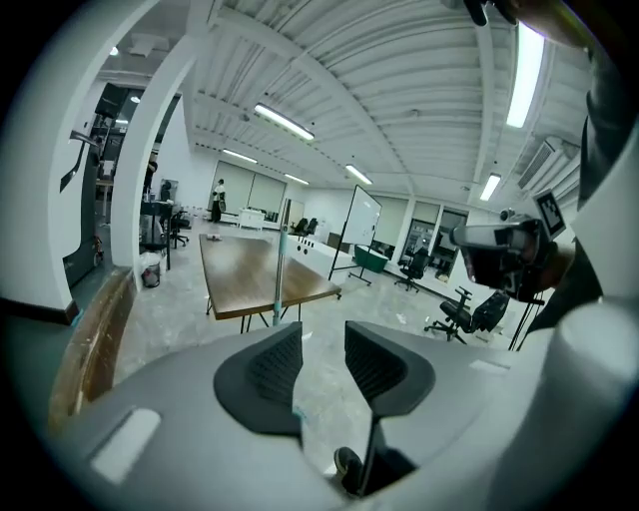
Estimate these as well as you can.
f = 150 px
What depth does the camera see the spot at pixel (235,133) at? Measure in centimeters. 311.6 centimeters
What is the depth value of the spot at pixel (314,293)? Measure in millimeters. 651 millimeters
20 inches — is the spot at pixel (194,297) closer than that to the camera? no
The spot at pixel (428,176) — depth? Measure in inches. 109.5 inches
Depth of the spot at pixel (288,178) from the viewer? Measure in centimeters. 539.1 centimeters
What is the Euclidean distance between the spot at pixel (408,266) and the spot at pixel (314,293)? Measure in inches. 163.7 inches
